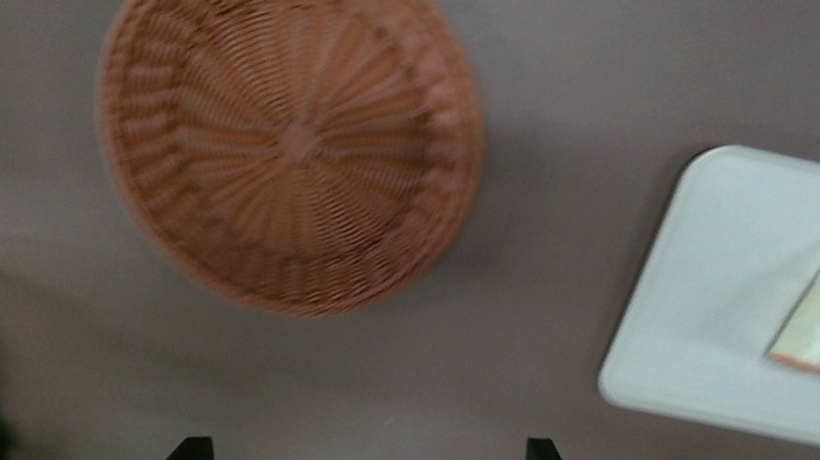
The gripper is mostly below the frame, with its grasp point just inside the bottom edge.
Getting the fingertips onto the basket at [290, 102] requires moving 8.8 cm left, 14.9 cm up and 30.2 cm forward.
